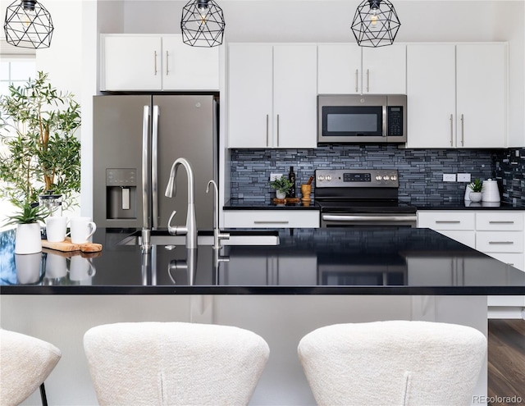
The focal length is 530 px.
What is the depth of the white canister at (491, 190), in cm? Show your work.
Opposite edges: (491, 179), (491, 202)
True span ≈ 19.9 cm
Span in the image = 202 − 179 = 23 px
Distance from the camera = focal length × true span / span in the image = 530 × 19.9 / 23 = 458.6 cm
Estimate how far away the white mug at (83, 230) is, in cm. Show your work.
Opposite edges: (81, 216), (81, 244)
True span ≈ 11.4 cm
Span in the image = 244 − 216 = 28 px
Distance from the camera = focal length × true span / span in the image = 530 × 11.4 / 28 = 215.8 cm
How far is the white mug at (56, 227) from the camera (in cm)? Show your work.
Opposite edges: (56, 216), (56, 242)
True span ≈ 11.0 cm
Span in the image = 242 − 216 = 26 px
Distance from the camera = focal length × true span / span in the image = 530 × 11.0 / 26 = 224.2 cm
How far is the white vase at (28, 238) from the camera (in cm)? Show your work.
Opposite edges: (28, 223), (28, 254)
True span ≈ 11.9 cm
Span in the image = 254 − 223 = 31 px
Distance from the camera = focal length × true span / span in the image = 530 × 11.9 / 31 = 203.5 cm
